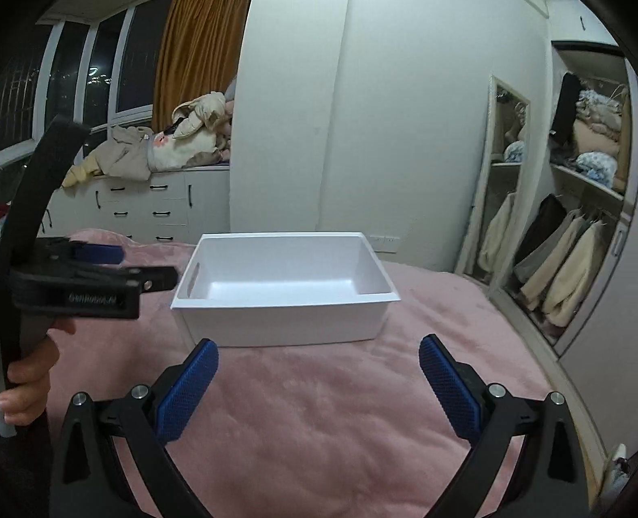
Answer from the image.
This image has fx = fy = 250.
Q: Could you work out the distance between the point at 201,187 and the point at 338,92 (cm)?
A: 88.5
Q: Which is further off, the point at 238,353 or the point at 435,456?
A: point at 238,353
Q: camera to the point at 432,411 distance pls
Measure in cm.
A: 25.2
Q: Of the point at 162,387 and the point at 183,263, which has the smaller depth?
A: point at 162,387
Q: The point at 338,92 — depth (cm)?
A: 86.4
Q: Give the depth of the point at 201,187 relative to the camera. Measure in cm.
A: 125.8
